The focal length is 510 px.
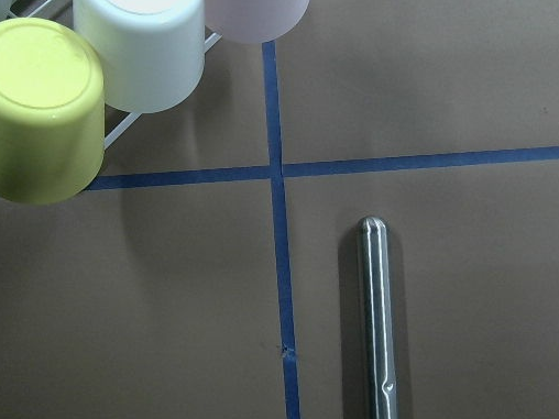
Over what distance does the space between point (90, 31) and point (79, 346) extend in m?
0.237

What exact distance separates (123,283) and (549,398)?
0.325 metres

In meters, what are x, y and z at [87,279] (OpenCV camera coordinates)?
(-0.141, 0.051, 0.376)

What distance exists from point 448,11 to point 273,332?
0.274m

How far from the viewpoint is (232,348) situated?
378 millimetres

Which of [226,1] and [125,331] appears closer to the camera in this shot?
[226,1]

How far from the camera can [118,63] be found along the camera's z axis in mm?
249

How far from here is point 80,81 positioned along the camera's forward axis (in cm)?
23.4

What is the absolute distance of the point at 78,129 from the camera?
0.793 feet

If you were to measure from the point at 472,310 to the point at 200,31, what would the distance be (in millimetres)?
276

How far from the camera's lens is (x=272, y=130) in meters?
0.379

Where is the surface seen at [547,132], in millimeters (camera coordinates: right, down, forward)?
(201, -58, 384)

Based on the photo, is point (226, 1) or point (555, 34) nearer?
point (226, 1)

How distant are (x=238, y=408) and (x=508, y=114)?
29.6 centimetres

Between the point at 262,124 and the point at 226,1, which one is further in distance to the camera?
the point at 262,124

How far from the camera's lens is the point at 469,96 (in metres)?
0.383

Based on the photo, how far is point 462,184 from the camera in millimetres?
382

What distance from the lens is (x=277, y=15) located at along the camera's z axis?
0.277 metres

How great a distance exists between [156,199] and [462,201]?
0.227 m

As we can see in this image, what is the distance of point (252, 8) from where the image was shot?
0.872 ft

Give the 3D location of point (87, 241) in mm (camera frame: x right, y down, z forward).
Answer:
(-141, 23, 376)
